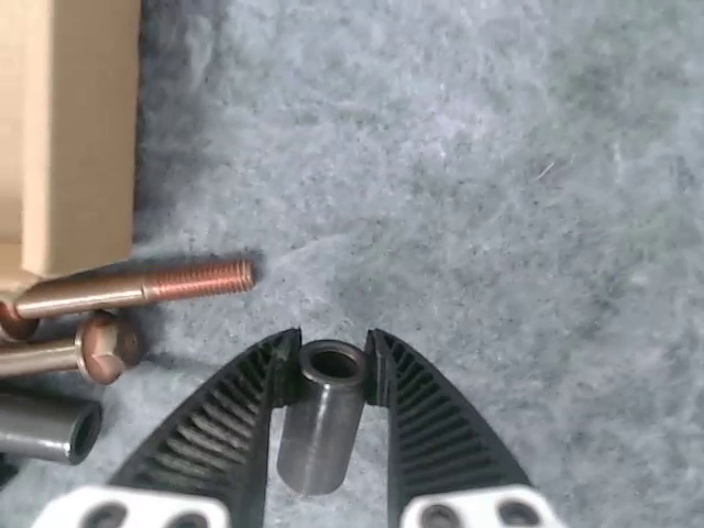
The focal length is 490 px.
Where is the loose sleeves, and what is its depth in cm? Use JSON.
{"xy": [44, 427], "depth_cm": 13.6}
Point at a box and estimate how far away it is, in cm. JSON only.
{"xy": [77, 132], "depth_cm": 10.6}
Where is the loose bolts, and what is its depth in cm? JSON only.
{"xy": [138, 288], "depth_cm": 13.9}
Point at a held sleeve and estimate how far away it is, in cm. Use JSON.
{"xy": [321, 424], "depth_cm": 11.6}
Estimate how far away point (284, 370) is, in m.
0.11
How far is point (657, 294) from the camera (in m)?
0.14
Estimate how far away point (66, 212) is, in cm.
10.5
